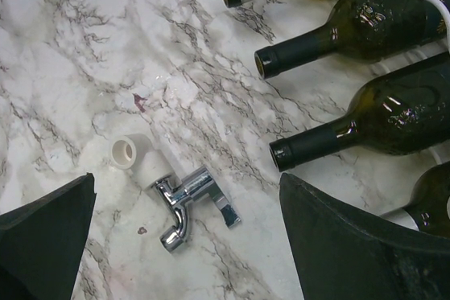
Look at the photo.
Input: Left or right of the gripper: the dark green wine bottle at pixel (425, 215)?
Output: right
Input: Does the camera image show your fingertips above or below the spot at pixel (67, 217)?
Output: above
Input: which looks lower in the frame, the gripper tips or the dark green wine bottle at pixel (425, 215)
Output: the dark green wine bottle at pixel (425, 215)
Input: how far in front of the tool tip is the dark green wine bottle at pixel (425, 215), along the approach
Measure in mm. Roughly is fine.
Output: about 31 millimetres
